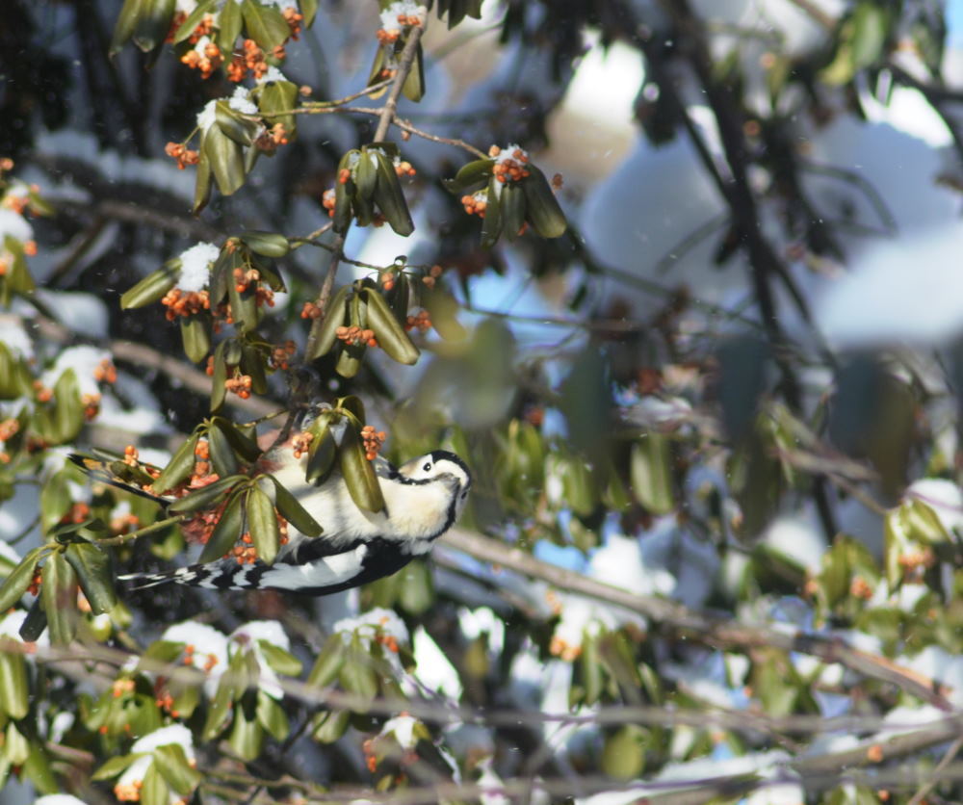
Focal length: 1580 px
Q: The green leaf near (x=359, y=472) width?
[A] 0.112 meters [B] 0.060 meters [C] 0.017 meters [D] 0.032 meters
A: C
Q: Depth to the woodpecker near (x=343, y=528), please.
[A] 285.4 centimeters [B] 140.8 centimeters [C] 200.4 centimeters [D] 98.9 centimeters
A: D
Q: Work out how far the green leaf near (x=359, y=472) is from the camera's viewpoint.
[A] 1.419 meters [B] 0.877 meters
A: B
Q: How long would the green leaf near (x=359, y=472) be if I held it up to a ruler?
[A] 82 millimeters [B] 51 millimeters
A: B
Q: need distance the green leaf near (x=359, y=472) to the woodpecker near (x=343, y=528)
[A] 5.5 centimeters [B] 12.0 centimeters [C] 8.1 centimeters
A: B
